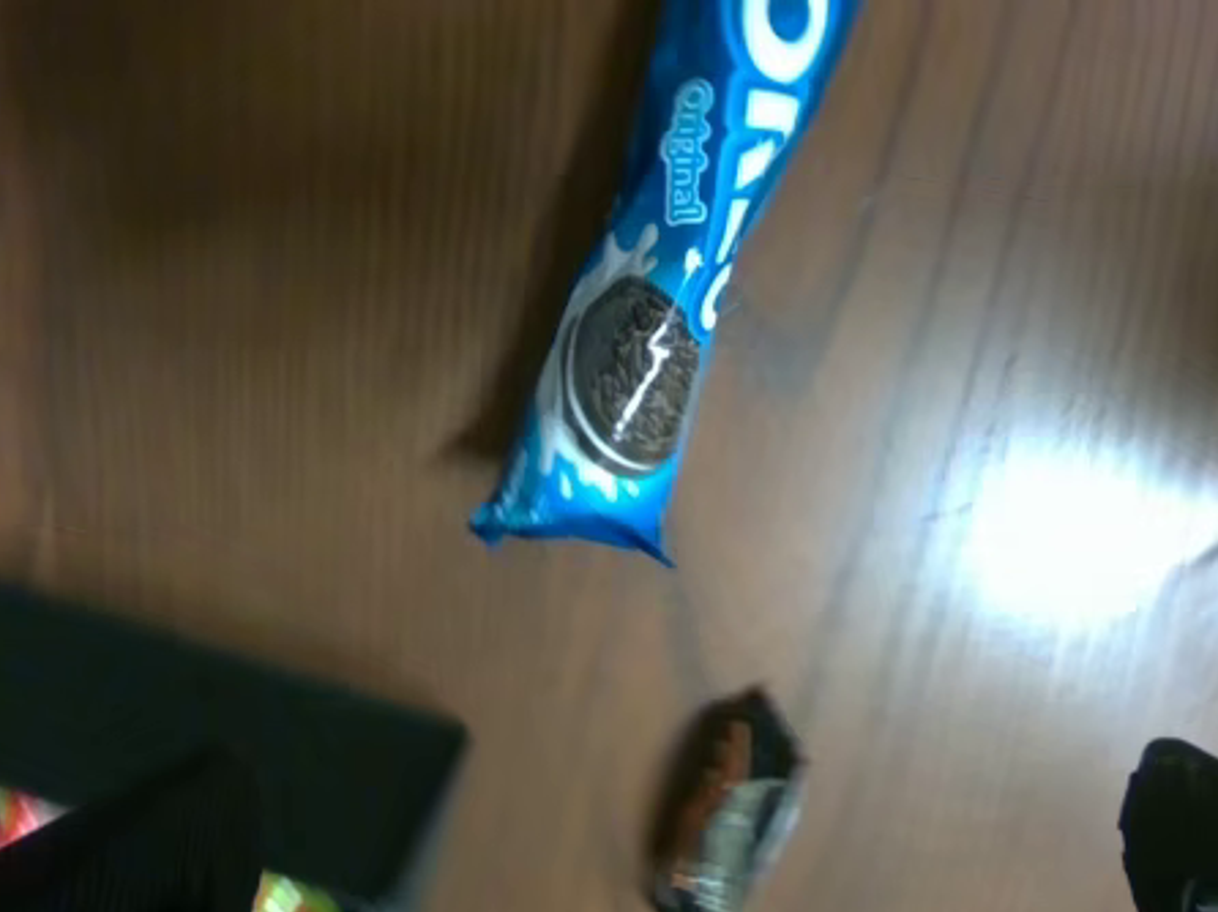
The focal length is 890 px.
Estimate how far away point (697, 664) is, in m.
0.28
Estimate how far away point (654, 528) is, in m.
0.23
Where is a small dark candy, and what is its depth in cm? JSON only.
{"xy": [727, 820], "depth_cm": 26.2}
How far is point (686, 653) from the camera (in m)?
0.28
